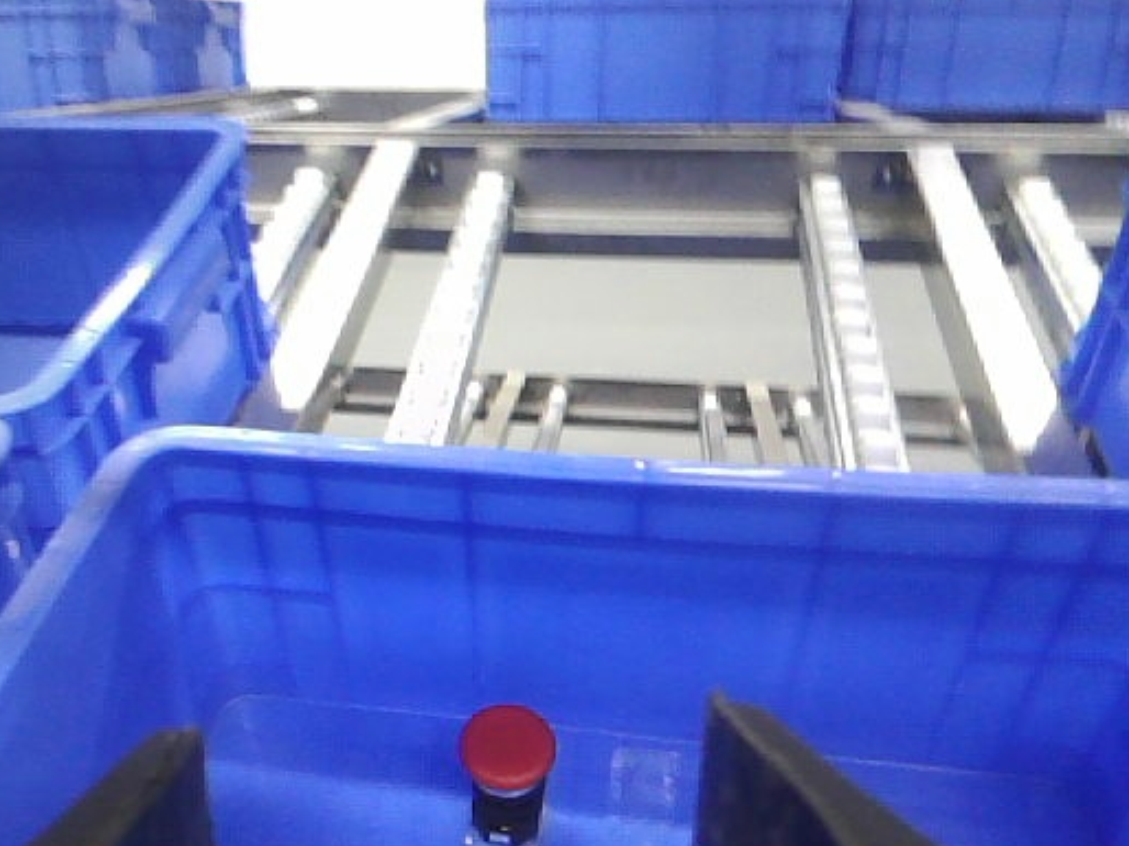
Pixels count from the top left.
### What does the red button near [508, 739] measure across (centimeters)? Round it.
About 4 centimeters, judging by the image.

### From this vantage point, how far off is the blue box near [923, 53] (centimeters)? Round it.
It's roughly 155 centimeters from the lens.

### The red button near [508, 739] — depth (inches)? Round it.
The camera is 17 inches from the red button near [508, 739].

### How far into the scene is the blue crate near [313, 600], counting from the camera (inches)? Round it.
It's roughly 19 inches from the lens.

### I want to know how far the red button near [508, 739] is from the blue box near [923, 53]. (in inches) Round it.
Best guess: 59 inches.

